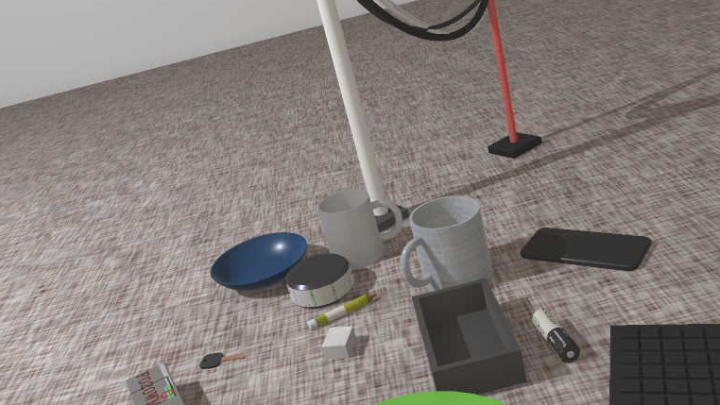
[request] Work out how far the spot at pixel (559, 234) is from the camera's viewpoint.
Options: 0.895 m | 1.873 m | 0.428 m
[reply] 0.895 m
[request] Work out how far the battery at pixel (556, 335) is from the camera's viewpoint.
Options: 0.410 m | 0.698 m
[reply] 0.698 m
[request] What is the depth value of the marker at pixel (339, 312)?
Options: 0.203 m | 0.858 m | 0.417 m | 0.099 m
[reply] 0.858 m
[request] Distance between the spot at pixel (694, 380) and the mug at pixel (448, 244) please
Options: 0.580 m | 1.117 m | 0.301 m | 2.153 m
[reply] 0.301 m
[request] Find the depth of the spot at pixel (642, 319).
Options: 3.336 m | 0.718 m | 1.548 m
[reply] 0.718 m
